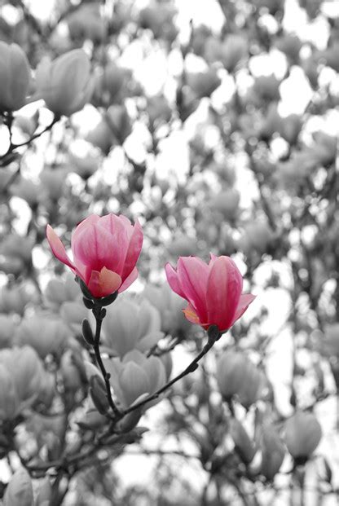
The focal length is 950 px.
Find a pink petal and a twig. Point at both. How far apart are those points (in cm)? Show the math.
Pink petal: pixel (223, 292), depth ≈ 86.1 cm
Twig: pixel (99, 359), depth ≈ 90.5 cm
Gap across the image ≈ 13.3 cm
Depth gap = 90.5 − 86.1 = 4.4 cm
Total distance = √(gap across the image² + depth gap²) = √(13.3² + 4.4²) = 14.0 cm
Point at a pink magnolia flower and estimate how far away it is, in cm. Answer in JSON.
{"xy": [102, 253], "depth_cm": 86.6}
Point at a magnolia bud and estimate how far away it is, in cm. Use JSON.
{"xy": [64, 82], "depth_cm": 119.2}
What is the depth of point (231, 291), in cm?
86.2
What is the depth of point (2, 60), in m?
1.127
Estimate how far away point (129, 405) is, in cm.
105.6
